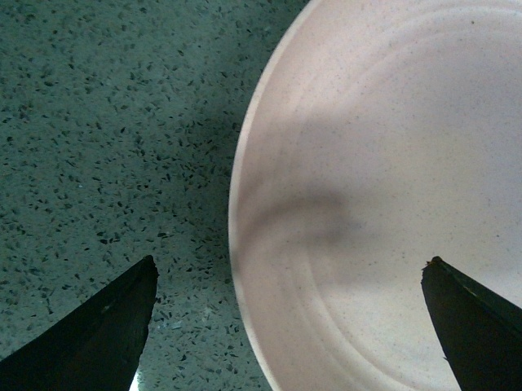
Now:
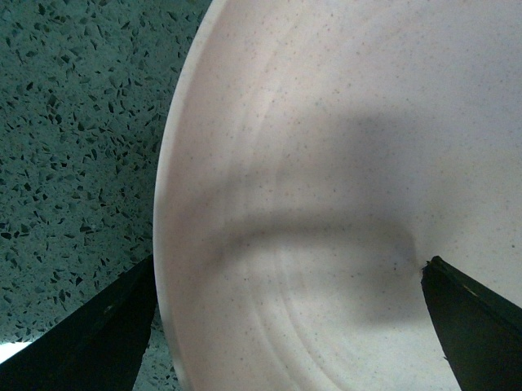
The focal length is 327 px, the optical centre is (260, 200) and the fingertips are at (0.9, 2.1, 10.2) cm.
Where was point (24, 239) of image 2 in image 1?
[116, 244]
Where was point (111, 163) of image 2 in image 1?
[181, 183]
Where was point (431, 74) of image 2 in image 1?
[419, 105]
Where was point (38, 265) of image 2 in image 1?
[126, 264]
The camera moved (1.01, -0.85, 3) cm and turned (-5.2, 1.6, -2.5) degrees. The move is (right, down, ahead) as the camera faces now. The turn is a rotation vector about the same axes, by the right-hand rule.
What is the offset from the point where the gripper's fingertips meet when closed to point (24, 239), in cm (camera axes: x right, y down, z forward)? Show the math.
Match in image 1: (116, 244)
Lens distortion: small
Without the rotation = (116, 244) rotated by (5.2, -1.6, 2.5) degrees = (105, 208)
Disparity in x = 105 − 24 = 81 px
Pixels from centre = 105 − 260 = -155 px
Depth = (focal length × move right − pixels from centre × move ahead) / disparity = (327 × 1.01 − (-155) × 3) / 81 = (330.27 − (-465)) / 81 = 795.27 / 81 = 9.8 cm
Right of the camera = (x − centre x) × depth / focal length = (24 − 260) × 9.8 / 327 = -7.1 cm
Down from the camera = (y − centre y) × depth / focal length = (239 − 200) × 9.8 / 327 = 1.2 cm
From the fingertips = (right, down, depth) − fingertips = (-7.1, 1.2, 9.8) − (0.9, 2.1, 10.2) = (-8.0, -0.9, -0.4) cm
Between the fingers? no
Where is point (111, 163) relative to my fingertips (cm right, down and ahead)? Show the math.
Match in image 1: (181, 183)
Lens distortion: small
Without the rotation = (181, 183) rotated by (5.2, -1.6, 2.5) degrees = (172, 149)
Disparity in x = 172 − 111 = 61 px
Pixels from centre = 172 − 260 = -88 px
Depth = (focal length × move right − pixels from centre × move ahead) / disparity = (327 × 1.01 − (-88) × 3) / 61 = (330.27 − (-264)) / 61 = 594.27 / 61 = 9.7 cm
Right of the camera = (x − centre x) × depth / focal length = (111 − 260) × 9.7 / 327 = -4.4 cm
Down from the camera = (y − centre y) × depth / focal length = (163 − 200) × 9.7 / 327 = -1.1 cm
From the fingertips = (right, down, depth) − fingertips = (-4.4, -1.1, 9.7) − (0.9, 2.1, 10.2) = (-5.3, -3.2, -0.5) cm
Between the fingers? no
